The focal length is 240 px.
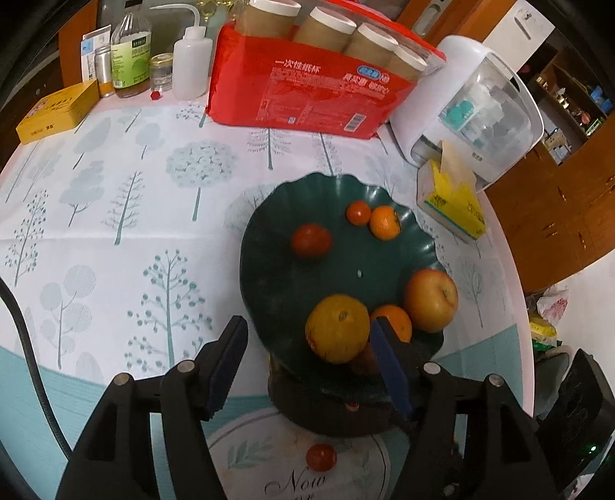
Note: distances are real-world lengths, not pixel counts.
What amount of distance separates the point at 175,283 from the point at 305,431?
0.175 meters

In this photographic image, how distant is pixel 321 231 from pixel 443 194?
23.1 centimetres

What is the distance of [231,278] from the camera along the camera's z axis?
20.5cm

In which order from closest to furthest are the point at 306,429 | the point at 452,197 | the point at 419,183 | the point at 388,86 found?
the point at 306,429 < the point at 388,86 < the point at 452,197 < the point at 419,183

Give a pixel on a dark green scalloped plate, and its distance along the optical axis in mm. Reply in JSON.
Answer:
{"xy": [268, 269], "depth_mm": 203}

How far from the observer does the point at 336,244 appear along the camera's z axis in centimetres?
25.1

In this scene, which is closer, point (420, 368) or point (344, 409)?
point (420, 368)

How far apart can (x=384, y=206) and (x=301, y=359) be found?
0.612 feet

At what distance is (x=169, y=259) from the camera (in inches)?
7.53

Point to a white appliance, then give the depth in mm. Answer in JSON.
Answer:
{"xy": [472, 115], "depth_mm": 315}

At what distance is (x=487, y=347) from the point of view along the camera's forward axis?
28.4 cm

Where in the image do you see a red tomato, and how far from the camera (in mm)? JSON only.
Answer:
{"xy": [311, 240], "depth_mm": 207}

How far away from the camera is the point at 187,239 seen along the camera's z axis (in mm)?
205

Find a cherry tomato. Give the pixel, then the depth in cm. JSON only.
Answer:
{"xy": [321, 456], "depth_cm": 14.5}

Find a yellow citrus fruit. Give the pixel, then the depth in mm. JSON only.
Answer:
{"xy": [337, 328], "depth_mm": 164}

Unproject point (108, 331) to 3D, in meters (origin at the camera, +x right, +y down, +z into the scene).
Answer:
(-0.171, 0.061, 0.145)

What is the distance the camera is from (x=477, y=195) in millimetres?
477

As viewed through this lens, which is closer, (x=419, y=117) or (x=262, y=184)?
(x=262, y=184)

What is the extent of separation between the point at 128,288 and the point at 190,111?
0.274 metres

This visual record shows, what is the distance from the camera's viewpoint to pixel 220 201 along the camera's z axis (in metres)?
0.232

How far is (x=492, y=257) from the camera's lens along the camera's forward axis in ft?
1.272

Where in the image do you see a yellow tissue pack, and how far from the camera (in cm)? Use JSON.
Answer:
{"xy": [454, 203], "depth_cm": 31.0}

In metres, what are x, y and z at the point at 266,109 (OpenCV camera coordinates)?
(-0.053, -0.201, 0.265)
